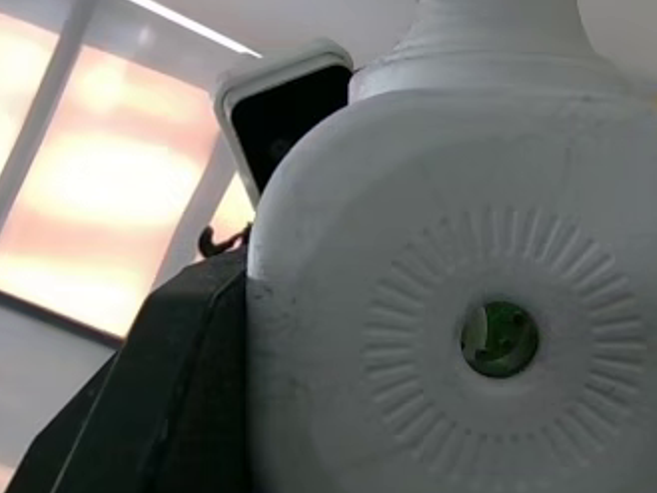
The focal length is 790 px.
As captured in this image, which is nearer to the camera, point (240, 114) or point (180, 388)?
point (180, 388)

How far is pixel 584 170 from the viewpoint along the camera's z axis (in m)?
0.08

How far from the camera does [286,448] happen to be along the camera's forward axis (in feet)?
0.28

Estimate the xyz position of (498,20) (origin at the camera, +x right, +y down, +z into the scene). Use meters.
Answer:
(0.020, -0.027, 0.091)

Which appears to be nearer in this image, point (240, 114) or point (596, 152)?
point (596, 152)

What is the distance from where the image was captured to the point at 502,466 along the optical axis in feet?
0.27

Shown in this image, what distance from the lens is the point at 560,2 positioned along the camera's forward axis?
9.2 cm

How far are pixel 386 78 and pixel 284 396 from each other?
0.04 metres

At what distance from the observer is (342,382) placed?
84 mm

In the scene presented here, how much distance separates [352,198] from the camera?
3.30 inches

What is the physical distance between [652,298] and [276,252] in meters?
0.04

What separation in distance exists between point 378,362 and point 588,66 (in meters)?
0.04

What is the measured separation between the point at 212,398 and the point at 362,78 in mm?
44

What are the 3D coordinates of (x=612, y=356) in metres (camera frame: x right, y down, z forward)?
(0.030, 0.012, 0.081)

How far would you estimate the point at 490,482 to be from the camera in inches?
3.29

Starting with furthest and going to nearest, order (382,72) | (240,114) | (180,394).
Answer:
(240,114)
(382,72)
(180,394)

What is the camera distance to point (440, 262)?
0.273ft

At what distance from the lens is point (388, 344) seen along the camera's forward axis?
8.4 centimetres

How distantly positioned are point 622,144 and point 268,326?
4.2 centimetres

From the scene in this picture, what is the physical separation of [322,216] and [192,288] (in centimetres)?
1.5

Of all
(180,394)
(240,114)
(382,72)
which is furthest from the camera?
(240,114)

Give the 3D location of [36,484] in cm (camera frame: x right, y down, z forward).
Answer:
(-2.3, 1.9, 6.7)
